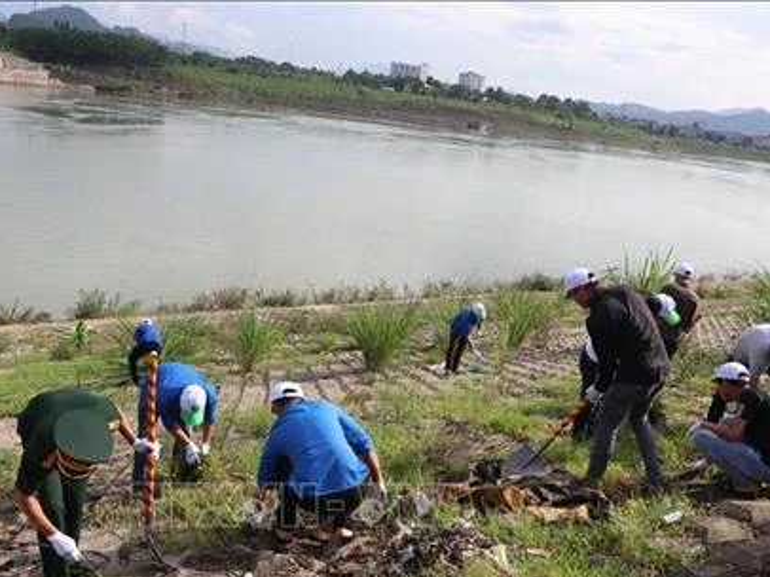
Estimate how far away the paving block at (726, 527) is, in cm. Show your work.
Edge pixels: (695, 530), (748, 526)
Actual span ≈ 29.8 cm
Apparent span = √((748 - 695)² + (530 - 526)²) = 53 px
Focal length ≈ 930 px
Depth = focal length · actual span / apparent span = 930 · 29.8 / 53 = 522.9 cm
